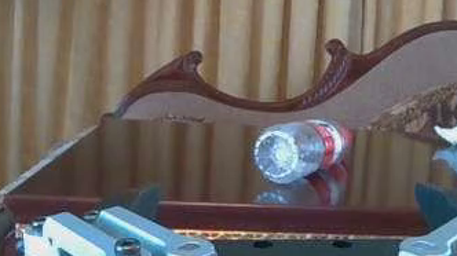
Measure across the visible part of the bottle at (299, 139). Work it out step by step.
Actual size ≈ 6.1 cm
Endpoints: (292, 122), (312, 172)
Size in pixels = √((312 − 292)² + (172 − 122)²) = 54 px
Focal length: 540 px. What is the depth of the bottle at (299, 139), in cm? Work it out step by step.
Depth = focal length × actual size ÷ size in pixels = 540 × 6.1 ÷ 54 = 61.0 cm
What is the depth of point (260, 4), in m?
2.689
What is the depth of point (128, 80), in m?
2.670
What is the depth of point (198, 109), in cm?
207.4
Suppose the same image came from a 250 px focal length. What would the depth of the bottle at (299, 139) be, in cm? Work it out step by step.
Depth = focal length × actual size ÷ size in pixels = 250 × 6.1 ÷ 54 = 28.2 cm
